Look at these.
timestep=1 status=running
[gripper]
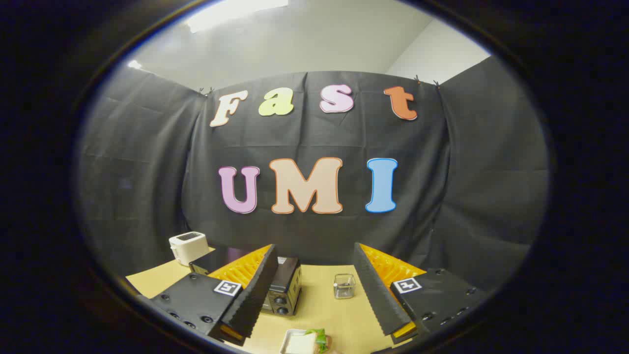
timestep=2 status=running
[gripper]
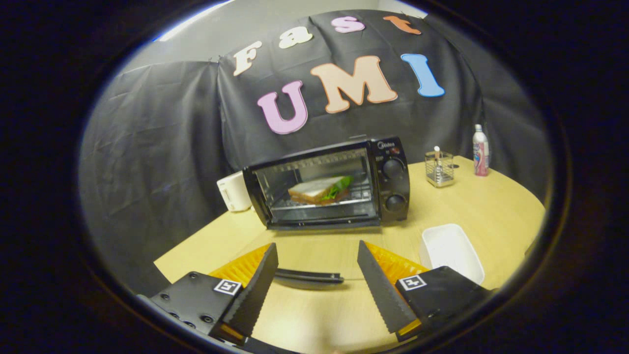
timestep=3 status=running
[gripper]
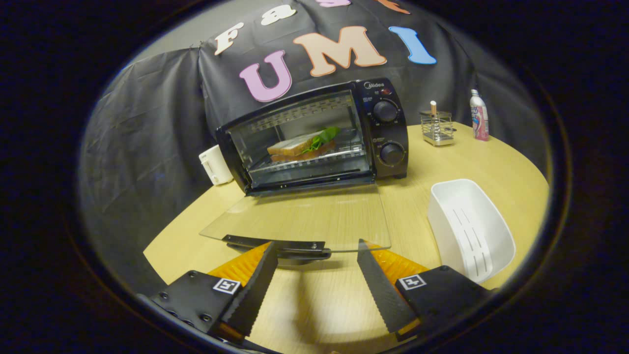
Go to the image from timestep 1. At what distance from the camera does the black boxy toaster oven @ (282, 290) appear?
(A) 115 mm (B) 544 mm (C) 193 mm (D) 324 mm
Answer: (D) 324 mm
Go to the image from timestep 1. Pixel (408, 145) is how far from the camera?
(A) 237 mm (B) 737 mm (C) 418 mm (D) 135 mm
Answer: (B) 737 mm
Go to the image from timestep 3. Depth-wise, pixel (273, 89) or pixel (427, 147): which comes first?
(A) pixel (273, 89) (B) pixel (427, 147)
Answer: (B) pixel (427, 147)
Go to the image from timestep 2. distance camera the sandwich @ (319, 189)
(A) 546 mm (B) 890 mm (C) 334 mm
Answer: (C) 334 mm
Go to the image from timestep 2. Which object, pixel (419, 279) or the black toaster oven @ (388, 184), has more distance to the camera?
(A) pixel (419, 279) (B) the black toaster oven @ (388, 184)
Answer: (B) the black toaster oven @ (388, 184)
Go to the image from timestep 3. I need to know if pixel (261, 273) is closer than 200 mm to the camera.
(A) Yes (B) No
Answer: (A) Yes
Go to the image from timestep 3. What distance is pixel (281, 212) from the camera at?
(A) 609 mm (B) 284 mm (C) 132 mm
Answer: (B) 284 mm
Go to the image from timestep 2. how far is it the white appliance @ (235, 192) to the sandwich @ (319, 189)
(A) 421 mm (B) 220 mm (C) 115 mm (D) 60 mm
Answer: (A) 421 mm
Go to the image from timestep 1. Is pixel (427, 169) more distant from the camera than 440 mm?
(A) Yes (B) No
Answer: (A) Yes
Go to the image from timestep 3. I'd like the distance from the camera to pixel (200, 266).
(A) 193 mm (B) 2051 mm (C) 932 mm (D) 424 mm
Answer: (A) 193 mm
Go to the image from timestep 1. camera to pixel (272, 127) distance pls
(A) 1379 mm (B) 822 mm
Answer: (B) 822 mm
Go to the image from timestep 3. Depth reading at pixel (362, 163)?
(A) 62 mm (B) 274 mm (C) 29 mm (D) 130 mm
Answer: (B) 274 mm
